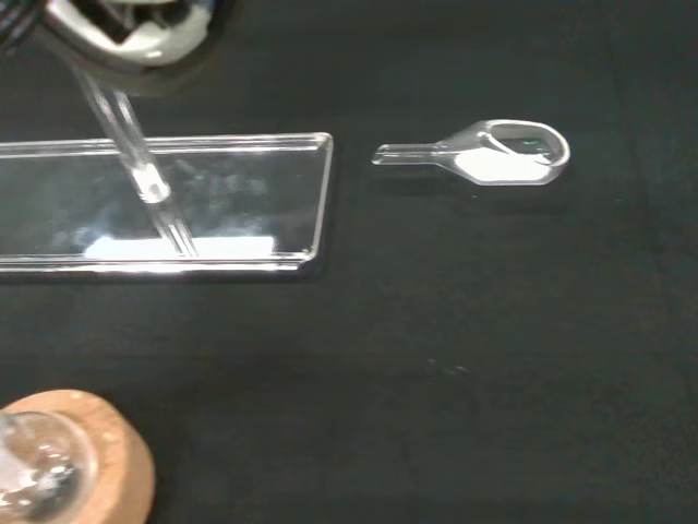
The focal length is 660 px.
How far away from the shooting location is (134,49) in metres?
0.221

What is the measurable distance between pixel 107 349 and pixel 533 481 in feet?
0.710

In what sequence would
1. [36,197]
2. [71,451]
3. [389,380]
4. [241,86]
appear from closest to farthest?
[71,451] < [389,380] < [36,197] < [241,86]

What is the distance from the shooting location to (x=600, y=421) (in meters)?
0.290

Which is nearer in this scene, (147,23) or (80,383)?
(147,23)

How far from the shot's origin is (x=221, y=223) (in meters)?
0.383

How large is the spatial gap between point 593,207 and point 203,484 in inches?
9.48

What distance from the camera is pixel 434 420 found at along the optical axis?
29.9 cm

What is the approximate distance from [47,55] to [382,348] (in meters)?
0.364

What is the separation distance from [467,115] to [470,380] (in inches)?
7.07

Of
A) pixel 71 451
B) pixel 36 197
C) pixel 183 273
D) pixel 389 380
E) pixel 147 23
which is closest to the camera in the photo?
pixel 147 23

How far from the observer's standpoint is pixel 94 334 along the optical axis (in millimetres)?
351

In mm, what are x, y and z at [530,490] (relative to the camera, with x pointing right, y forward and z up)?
(73, 276, -94)

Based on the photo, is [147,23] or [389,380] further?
[389,380]

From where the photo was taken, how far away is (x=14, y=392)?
1.102 feet

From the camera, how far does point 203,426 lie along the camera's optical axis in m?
0.312

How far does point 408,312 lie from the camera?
0.334 metres

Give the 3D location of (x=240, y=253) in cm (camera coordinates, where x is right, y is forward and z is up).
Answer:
(-6.2, 36.8, 0.5)

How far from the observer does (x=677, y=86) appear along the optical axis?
0.403m

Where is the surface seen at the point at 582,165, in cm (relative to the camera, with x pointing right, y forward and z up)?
(13.0, 37.7, 5.5)

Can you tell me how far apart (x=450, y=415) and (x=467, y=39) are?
0.893 ft

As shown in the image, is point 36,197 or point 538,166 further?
point 36,197
